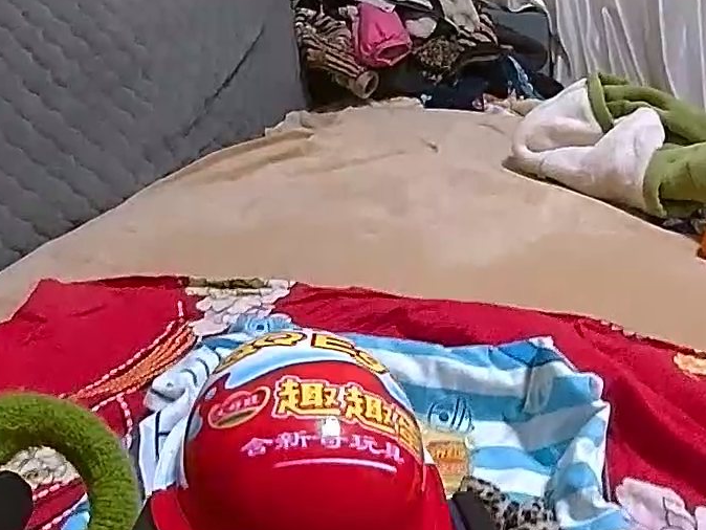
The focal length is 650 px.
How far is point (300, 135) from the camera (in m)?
1.318
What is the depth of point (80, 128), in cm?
98.5
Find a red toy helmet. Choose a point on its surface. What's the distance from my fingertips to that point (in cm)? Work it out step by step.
Where the fingertips would meet: pixel (322, 521), depth ≈ 12.9 cm
Red toy helmet: pixel (308, 498), depth ≈ 9.3 cm
Ahead = object depth - fingertip depth = 9.3 - 12.9 = -3.6 cm
Right of the fingertips ≈ -0.2 cm
Down from the fingertips ≈ -1.4 cm
Distance = sqrt(ahead^2 + right^2 + down^2) = sqrt((-3.6)^2 + (-0.2)^2 + (-1.4)^2) = 3.9 cm
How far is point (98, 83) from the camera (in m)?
1.014
